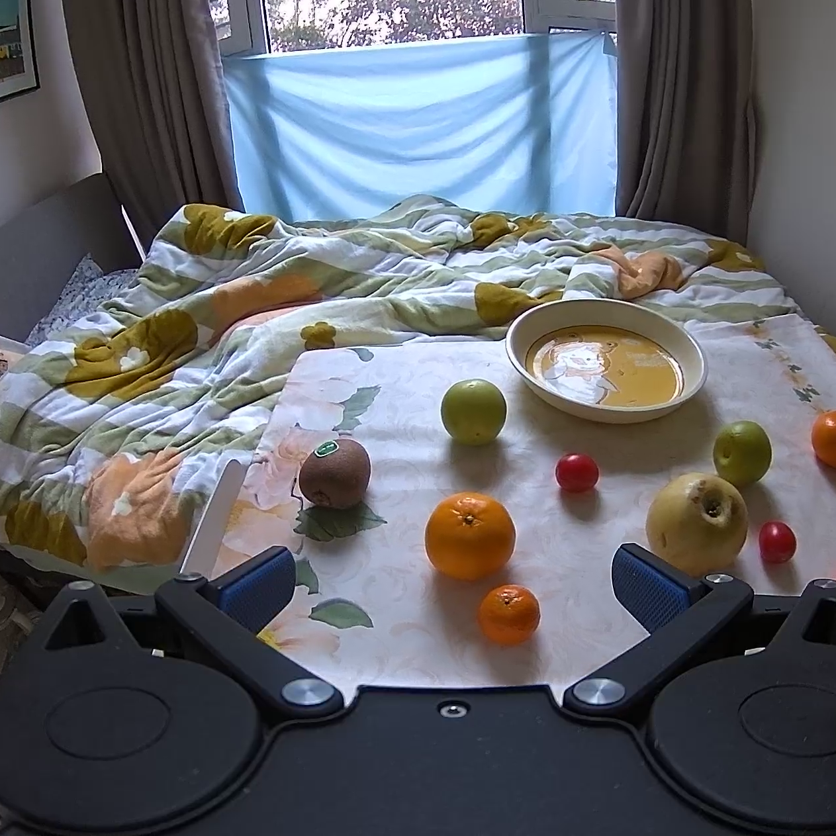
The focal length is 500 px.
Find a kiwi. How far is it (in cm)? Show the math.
Location: (333, 478)
Edges: (330, 507), (340, 437)
Size in pixels = √((340 - 330)² + (507 - 437)²) = 71 px
True size ≈ 5.4 cm
Distance = focal length × true size / size in pixels = 500 × 5.4 / 71 = 38.0 cm
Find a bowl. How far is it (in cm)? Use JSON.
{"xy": [543, 320], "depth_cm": 51.3}
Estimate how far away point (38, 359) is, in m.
0.724
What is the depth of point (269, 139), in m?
1.372
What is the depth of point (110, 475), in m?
0.671
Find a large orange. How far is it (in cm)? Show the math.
Location: (469, 538)
Edges: (425, 536), (514, 536)
Size in pixels = 514 - 425 = 89 px
True size ≈ 5.6 cm
Distance = focal length × true size / size in pixels = 500 × 5.6 / 89 = 31.5 cm
